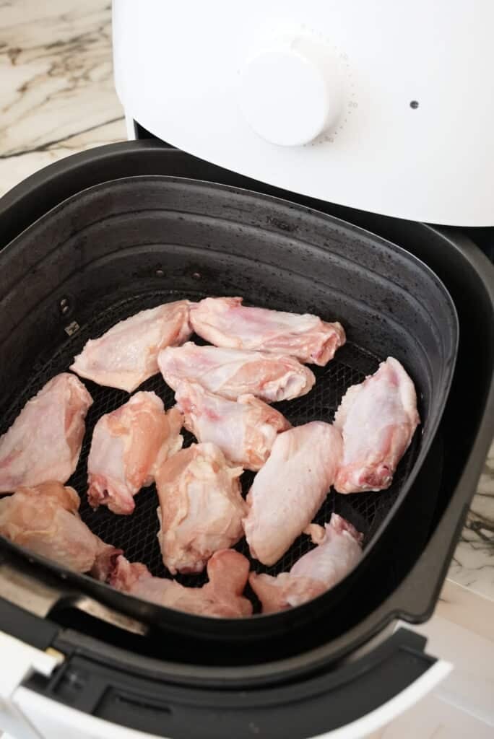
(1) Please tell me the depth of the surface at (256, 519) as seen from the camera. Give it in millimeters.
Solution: 562 mm
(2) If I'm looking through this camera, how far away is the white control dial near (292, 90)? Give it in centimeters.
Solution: 50.6 cm
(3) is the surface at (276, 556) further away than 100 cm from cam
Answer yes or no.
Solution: no
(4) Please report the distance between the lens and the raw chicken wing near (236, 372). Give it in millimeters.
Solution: 628 mm
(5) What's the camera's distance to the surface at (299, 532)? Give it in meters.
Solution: 0.566 m
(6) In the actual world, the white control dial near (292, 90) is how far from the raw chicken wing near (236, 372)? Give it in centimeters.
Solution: 18.2 cm
